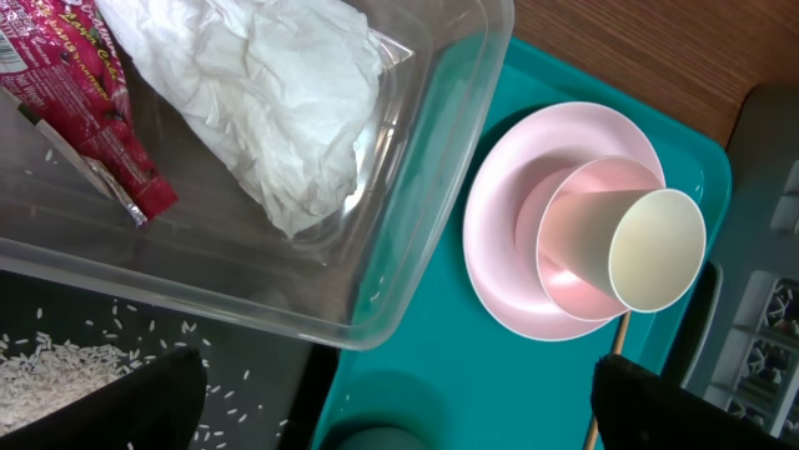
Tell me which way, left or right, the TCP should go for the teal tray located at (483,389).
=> right
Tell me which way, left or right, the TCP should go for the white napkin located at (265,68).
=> left
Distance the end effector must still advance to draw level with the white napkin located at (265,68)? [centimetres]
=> 16.5cm
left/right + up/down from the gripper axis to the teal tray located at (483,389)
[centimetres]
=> 7.0cm right, then 20.1cm down
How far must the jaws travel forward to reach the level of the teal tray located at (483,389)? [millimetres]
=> 175mm
